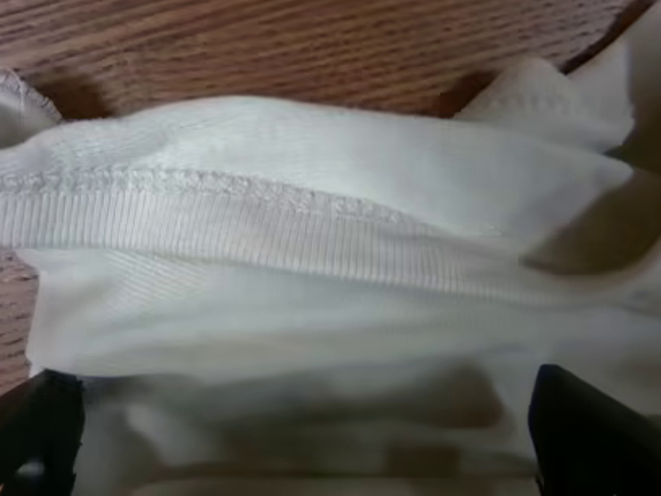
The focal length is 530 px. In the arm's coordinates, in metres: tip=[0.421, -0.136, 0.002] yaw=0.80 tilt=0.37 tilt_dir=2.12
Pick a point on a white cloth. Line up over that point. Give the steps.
White cloth: pixel (578, 228)
Where the gripper would land: (303, 373)
Offset right in the image ≈ 0.056 m
Offset up in the image ≈ 0.027 m
Image right, in the arm's axes = (cos(yaw), sin(yaw)) = (cos(0.80), sin(0.80)) = (0.697, 0.717)
Image up, in the arm's axes = (-sin(yaw), cos(yaw)) = (-0.717, 0.697)
Move = offset right * image right + offset up * image up = 0.056 * (0.697, 0.717) + 0.027 * (-0.717, 0.697) = (0.020, 0.059) m
Goal = tip + move = (0.421, -0.136) + (0.020, 0.059) = (0.441, -0.077) m
Length of the move = sqrt(0.020^2 + 0.059^2) = 0.062 m
Lined up before moving (within 0.02 m)? 0.062 >= 0.02, so no
